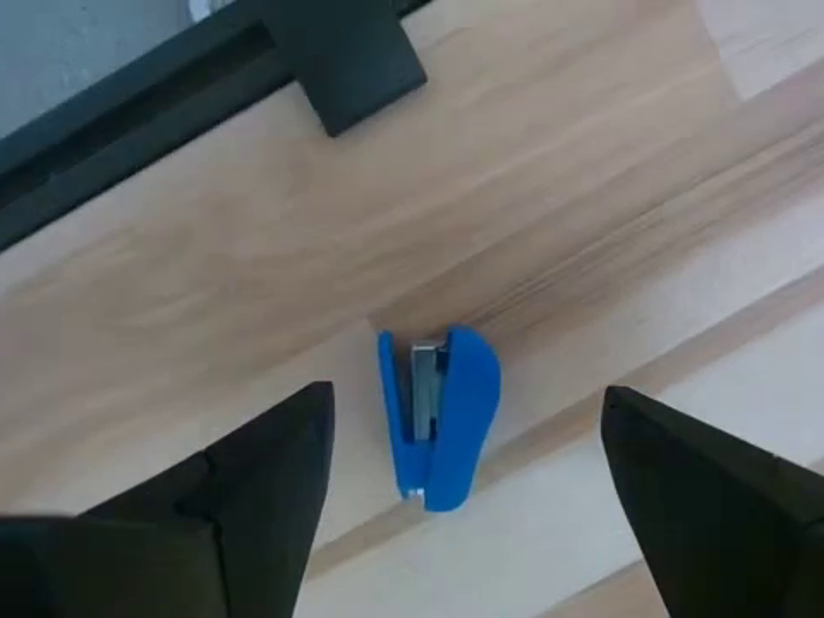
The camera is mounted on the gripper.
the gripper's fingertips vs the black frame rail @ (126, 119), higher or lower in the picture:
lower
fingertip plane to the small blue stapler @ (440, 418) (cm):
0.6
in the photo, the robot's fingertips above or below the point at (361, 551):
above
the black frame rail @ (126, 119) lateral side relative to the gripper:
left
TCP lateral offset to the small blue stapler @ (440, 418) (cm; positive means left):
0.6
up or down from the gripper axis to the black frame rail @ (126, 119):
up
